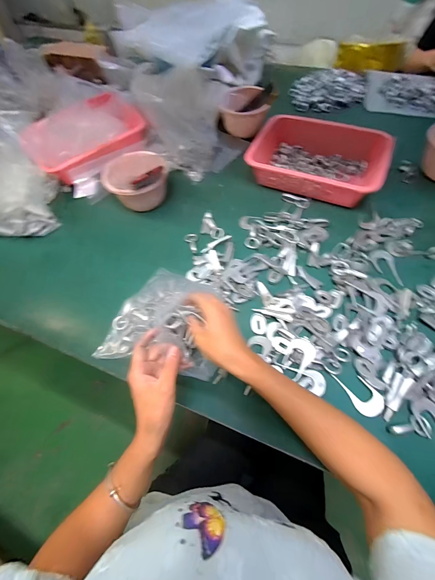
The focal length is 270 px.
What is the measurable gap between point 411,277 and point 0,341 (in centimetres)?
166.9

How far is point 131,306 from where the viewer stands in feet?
1.614

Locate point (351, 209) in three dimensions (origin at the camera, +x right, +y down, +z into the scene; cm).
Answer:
(31.2, -18.9, 62.2)

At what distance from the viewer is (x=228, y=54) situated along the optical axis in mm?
789

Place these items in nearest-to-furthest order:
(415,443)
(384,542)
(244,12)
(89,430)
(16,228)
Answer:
(384,542) → (415,443) → (16,228) → (244,12) → (89,430)

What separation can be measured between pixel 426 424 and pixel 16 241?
918 mm

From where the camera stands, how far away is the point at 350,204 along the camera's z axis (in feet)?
2.037

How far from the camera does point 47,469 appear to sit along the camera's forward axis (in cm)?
101.7

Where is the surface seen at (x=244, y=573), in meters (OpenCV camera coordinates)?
(0.020, 0.209, 0.197)

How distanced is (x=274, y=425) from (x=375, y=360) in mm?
201

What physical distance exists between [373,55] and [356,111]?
0.775m

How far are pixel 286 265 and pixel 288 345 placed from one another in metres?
0.175

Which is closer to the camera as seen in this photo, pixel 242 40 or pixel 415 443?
pixel 415 443

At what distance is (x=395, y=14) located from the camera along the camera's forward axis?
1.401m

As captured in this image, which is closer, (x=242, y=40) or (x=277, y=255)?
(x=277, y=255)

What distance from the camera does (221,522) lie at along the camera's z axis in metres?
0.230

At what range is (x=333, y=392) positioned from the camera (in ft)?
1.396

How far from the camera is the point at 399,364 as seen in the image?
433 millimetres

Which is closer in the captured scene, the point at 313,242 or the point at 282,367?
the point at 282,367

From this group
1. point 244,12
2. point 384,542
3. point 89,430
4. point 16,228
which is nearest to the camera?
point 384,542

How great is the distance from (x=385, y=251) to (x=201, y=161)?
1.665 feet

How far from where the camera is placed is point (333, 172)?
0.685 m

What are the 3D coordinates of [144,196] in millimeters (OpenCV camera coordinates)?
(-180, -228, 653)
